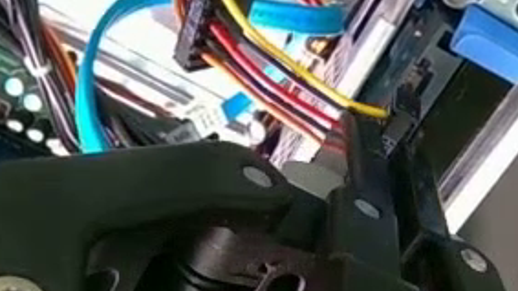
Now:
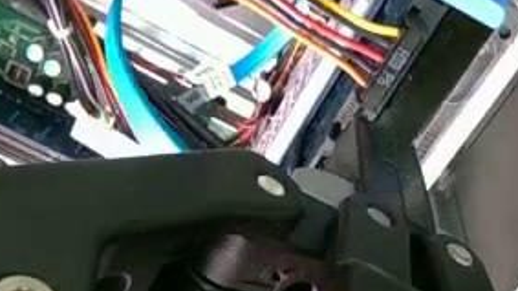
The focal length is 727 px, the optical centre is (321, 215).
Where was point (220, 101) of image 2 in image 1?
[213, 137]
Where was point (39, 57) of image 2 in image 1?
[19, 91]
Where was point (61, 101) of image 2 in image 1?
[42, 137]
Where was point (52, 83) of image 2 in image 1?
[33, 118]
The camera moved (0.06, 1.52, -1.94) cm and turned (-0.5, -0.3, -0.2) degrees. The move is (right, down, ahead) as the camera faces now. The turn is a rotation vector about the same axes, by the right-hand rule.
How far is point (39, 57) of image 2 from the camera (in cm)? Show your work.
Same point in image 1: (19, 91)
Lens distortion: small
Without the rotation = (19, 91) rotated by (0.5, 0.3, 0.2) degrees = (23, 84)
Shift in y = 84 − 57 = 27 px
Pixels from centre = 84 − 215 = -131 px
Depth = (focal length × move down − pixels from centre × move ahead) / shift = (727 × 1.52 − (-131) × (-1.94)) / 27 = (1105.04 − 254.14) / 27 = 850.9 / 27 = 31.5 cm
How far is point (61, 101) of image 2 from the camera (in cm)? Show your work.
Same point in image 1: (42, 137)
Lens distortion: small
Without the rotation = (42, 137) rotated by (0.5, 0.3, 0.2) degrees = (46, 130)
Shift in y = 130 − 101 = 29 px
Pixels from centre = 130 − 215 = -85 px
Depth = (focal length × move down − pixels from centre × move ahead) / shift = (727 × 1.52 − (-85) × (-1.94)) / 29 = (1105.04 − 164.9) / 29 = 940.14 / 29 = 32.4 cm
